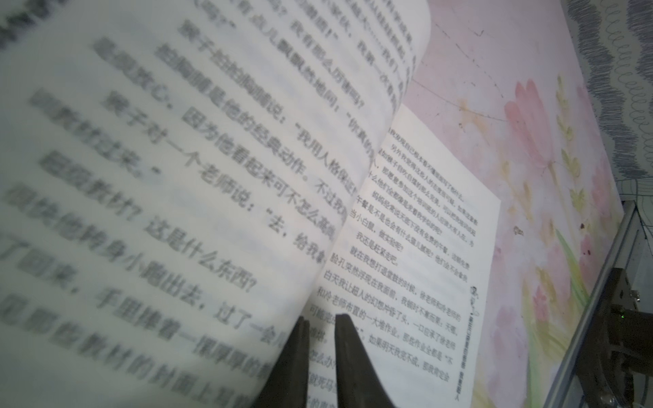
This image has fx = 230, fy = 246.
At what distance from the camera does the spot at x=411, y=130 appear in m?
0.152 meters.
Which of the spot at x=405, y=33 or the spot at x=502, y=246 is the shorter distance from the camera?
The spot at x=405, y=33.
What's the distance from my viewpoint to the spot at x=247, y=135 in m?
0.067 meters.
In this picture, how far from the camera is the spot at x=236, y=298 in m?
0.064 meters.
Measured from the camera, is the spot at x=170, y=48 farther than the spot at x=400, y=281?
No.
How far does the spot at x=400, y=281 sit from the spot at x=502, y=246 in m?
0.126 meters.
